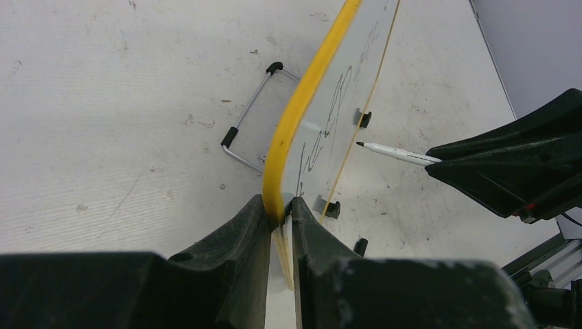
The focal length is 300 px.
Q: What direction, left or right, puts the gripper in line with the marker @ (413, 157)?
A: Right.
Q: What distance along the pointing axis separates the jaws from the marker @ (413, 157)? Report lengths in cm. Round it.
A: 10 centimeters.
